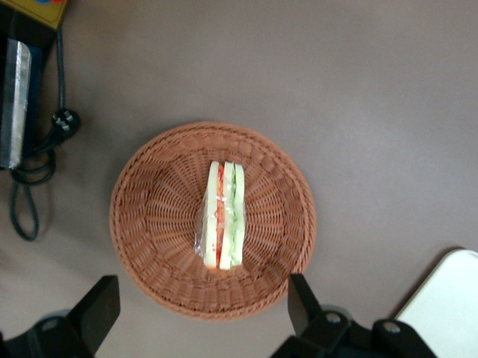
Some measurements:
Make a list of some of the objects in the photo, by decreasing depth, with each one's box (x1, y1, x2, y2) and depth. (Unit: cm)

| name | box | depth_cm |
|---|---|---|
| white board | [396, 250, 478, 358] | 46.9 |
| brown wicker basket | [110, 122, 316, 320] | 44.6 |
| wrapped sandwich | [196, 161, 246, 270] | 35.4 |

